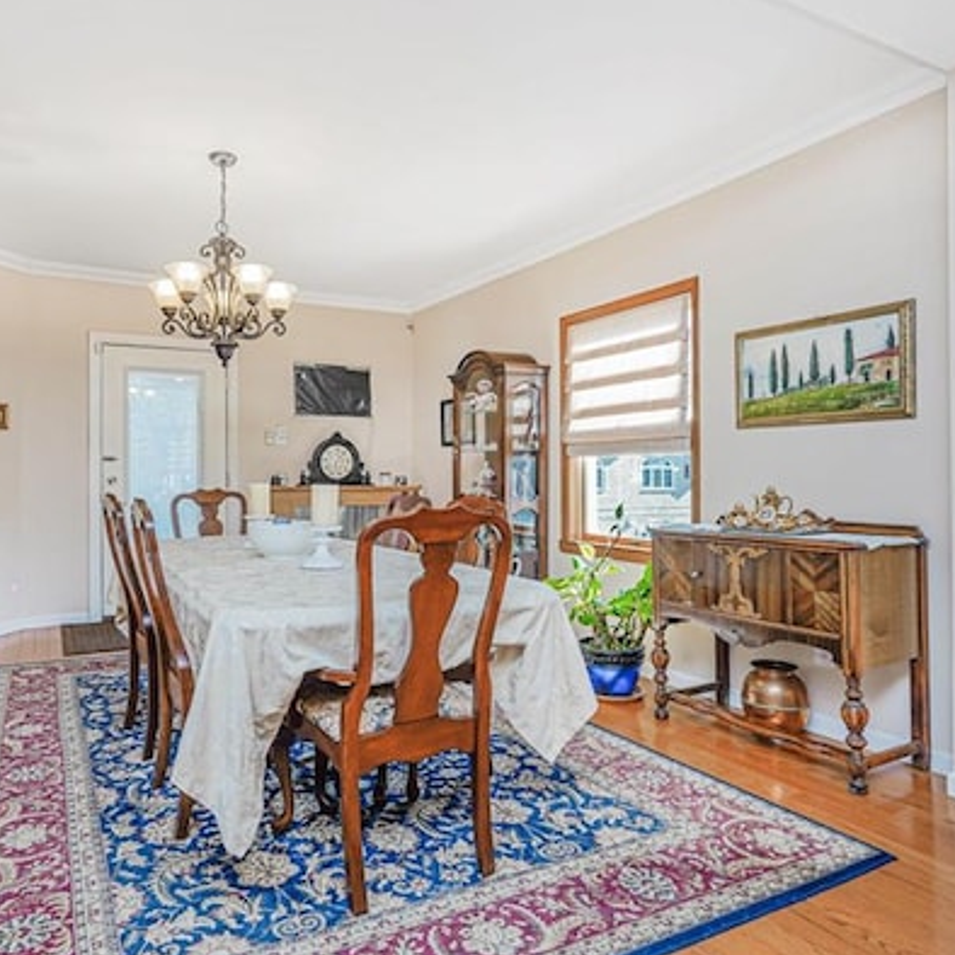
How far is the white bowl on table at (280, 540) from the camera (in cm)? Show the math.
Edges: (247, 537), (312, 537)
True size ≈ 25.2 cm
Size in pixels = 312 − 247 = 65 px
Focal length ≈ 750 px
Distance = focal length × true size / size in pixels = 750 × 25.2 / 65 = 290.8 cm
